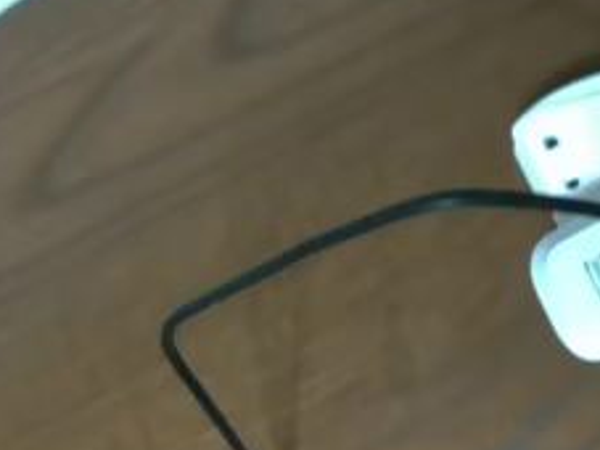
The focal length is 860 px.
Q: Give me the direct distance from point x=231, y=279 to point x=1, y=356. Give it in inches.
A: The distance is about 6 in.
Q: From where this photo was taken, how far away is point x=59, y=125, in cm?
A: It's 49 cm away.
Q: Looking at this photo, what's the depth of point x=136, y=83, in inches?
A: I'd estimate 19 in.
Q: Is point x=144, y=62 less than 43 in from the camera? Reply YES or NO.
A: YES
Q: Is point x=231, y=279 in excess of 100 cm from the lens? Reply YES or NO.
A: NO
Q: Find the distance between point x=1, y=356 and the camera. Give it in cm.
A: 48 cm from the camera.
